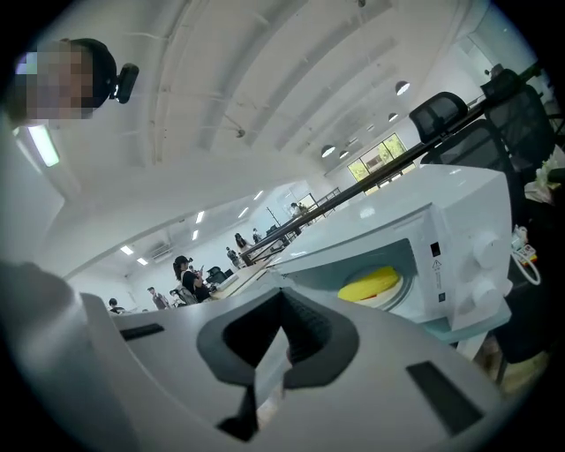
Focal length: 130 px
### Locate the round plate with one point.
396,297

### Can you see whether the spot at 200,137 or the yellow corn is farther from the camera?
The farther one is the spot at 200,137.

